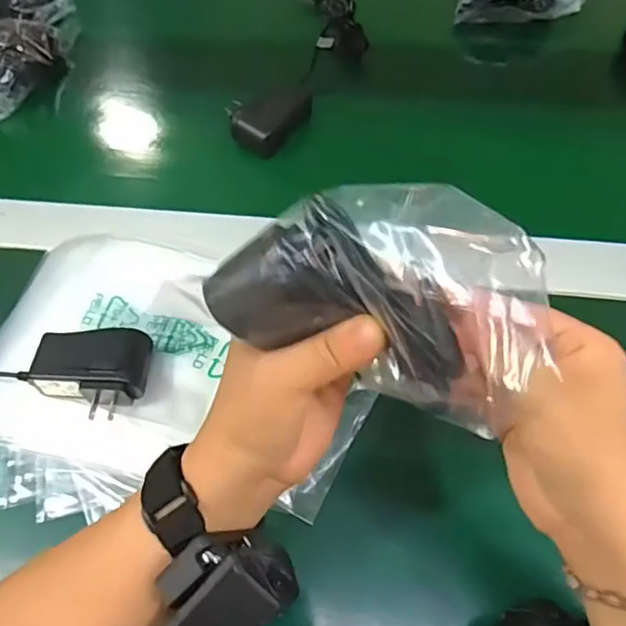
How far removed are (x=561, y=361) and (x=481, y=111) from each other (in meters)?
0.502

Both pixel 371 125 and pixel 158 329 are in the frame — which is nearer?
pixel 158 329

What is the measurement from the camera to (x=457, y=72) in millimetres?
655

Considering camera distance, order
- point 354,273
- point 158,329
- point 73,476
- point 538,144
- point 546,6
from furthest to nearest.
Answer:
point 538,144 → point 546,6 → point 158,329 → point 73,476 → point 354,273

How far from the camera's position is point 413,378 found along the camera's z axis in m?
0.245

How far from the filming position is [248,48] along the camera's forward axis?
0.796 m

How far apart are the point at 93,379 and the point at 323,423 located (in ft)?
0.546

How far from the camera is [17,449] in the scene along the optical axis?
1.257 feet

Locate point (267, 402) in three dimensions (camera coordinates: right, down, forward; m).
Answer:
(-0.020, 0.039, 0.249)

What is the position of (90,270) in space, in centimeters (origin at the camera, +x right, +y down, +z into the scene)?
(-16.7, -3.0, 43.6)

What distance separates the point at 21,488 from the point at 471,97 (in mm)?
587

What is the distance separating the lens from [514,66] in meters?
0.661

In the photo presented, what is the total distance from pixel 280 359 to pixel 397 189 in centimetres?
8.5

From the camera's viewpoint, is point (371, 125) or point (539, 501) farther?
point (371, 125)

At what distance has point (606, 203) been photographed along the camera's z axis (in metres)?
0.725

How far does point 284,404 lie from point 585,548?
0.135 m

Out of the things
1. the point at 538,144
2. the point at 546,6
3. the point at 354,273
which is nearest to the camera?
the point at 354,273

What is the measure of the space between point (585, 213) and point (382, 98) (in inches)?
11.46

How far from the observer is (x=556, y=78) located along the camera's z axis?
0.666m

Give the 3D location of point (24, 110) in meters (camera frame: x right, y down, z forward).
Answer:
(-0.294, -0.203, 0.603)

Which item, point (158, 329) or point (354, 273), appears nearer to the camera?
point (354, 273)

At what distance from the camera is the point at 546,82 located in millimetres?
669

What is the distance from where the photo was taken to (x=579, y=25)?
0.636m
